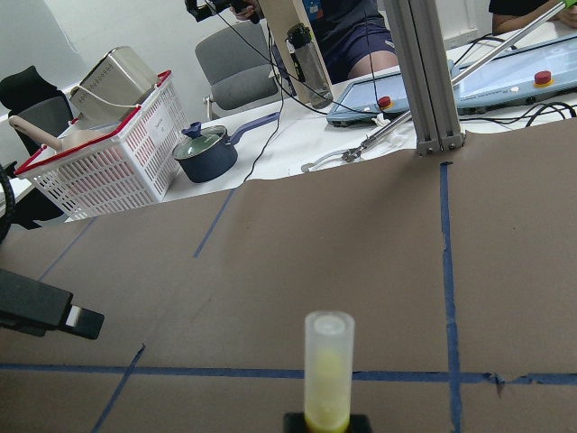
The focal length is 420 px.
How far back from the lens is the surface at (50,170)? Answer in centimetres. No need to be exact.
It's 108 centimetres away.

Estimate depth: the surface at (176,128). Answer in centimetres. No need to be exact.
About 132 centimetres from the camera.

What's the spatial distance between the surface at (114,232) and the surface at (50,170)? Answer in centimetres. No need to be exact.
About 33 centimetres, straight-line.

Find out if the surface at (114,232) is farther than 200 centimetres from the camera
No.

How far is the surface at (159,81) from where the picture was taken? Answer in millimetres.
Maybe 1305 millimetres.

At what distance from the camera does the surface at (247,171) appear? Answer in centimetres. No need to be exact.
Roughly 111 centimetres from the viewpoint.

